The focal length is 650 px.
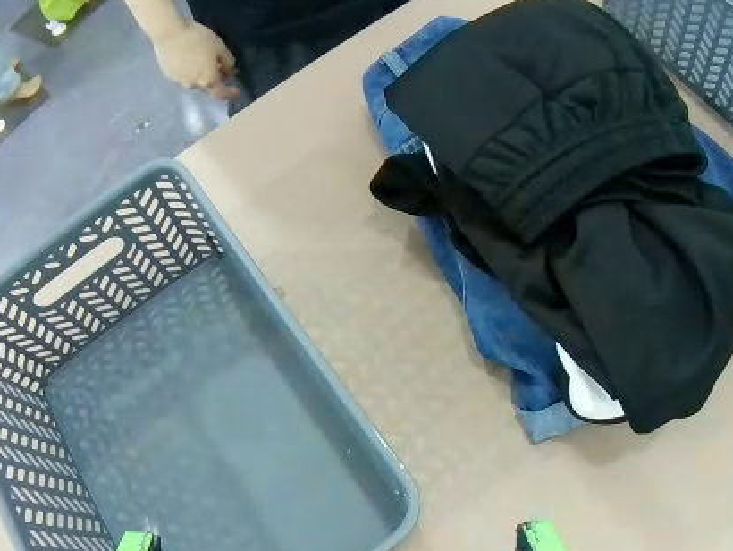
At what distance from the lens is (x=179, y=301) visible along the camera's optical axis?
523mm

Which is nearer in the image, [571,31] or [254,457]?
[571,31]

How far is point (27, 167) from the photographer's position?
1.829 meters

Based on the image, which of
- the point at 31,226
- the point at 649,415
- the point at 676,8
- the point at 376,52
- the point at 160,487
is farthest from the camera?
the point at 31,226

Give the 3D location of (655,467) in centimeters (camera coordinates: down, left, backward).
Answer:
(13.3, -21.0, -42.0)

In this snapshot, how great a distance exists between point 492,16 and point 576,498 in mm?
333

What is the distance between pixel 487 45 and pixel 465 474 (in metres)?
0.291

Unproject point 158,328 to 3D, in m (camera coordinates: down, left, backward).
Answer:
(0.042, 0.172, -0.515)

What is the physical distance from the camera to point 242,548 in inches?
16.86

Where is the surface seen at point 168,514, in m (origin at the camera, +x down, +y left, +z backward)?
(0.177, 0.147, -0.445)

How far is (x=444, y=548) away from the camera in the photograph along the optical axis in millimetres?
418

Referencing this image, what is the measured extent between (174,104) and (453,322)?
62.21 inches

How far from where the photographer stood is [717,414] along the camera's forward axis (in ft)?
1.407

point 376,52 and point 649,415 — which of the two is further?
point 376,52

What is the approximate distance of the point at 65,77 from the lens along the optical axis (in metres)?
1.991

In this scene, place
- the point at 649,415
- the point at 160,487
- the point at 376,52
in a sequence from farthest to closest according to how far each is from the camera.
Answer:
1. the point at 376,52
2. the point at 160,487
3. the point at 649,415

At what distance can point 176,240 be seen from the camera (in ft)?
1.638

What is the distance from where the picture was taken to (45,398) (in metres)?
0.501

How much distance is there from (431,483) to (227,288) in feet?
0.740

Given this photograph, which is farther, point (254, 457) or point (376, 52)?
point (376, 52)

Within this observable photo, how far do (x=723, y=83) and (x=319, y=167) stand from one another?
378mm

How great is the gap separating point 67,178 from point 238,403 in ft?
5.148

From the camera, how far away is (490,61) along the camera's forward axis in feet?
1.284
